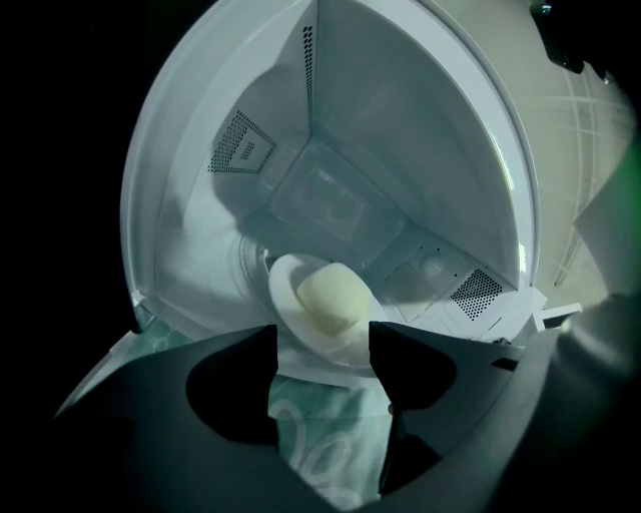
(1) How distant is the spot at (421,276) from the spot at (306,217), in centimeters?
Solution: 23.8 centimeters.
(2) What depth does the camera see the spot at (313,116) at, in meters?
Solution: 0.166 meters.
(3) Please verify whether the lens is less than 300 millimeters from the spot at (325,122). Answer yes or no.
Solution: Yes.
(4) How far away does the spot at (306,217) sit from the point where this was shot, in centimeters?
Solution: 30.2 centimeters.
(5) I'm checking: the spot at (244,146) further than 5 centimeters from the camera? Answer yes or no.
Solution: Yes.
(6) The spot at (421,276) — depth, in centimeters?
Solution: 22.9 centimeters.
